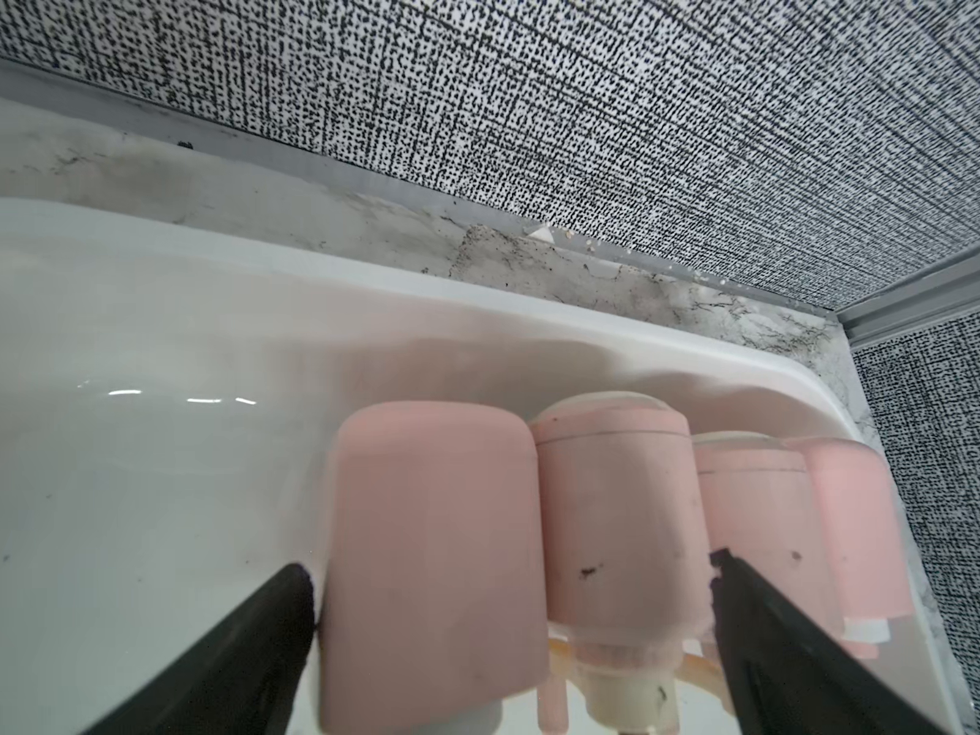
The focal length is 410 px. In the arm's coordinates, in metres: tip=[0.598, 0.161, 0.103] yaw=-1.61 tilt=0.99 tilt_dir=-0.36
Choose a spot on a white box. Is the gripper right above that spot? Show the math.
White box: at (130, 476)
Going straight down, the gripper lands at: (514, 591)
Gap right in the image ≈ -0.099 m
Gap up in the image ≈ 0.028 m
Image right, in the arm's axes = (cos(yaw), sin(yaw)) = (cos(-1.61), sin(-1.61)) = (-0.039, -0.999)
Image up, in the arm's axes = (-sin(yaw), cos(yaw)) = (0.999, -0.039)
Move = gap right * image right + gap up * image up = -0.099 * (-0.039, -0.999) + 0.028 * (0.999, -0.039) = (0.032, 0.098) m
Goal = tip + move = (0.598, 0.161) + (0.032, 0.098) = (0.630, 0.259) m
Distance to move = sqrt(0.032^2 + 0.098^2) = 0.103 m
Lined up (within 0.02 m)? 0.103 >= 0.02, so no
